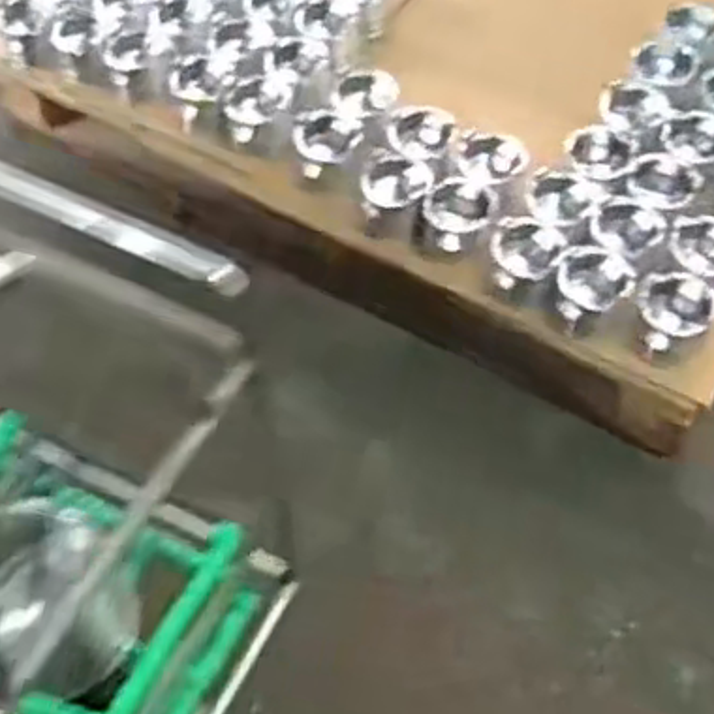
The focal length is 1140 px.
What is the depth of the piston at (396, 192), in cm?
154.0
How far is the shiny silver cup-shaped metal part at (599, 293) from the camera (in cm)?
144.3
